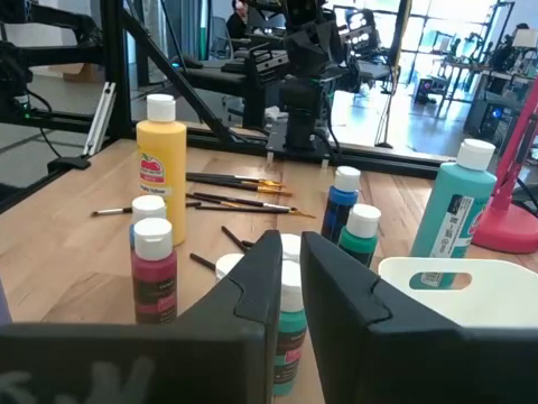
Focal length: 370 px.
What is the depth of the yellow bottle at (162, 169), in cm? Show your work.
Physical size ≈ 4.6 cm
Edge pixels: (139, 169), (185, 169)
Size in the image = 185 − 139 = 46 px
Distance from the camera = focal length × physical size / size in the image = 370 × 4.6 / 46 = 37.0 cm
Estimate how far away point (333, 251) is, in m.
0.088
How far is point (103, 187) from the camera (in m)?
0.525
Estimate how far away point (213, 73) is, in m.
1.248
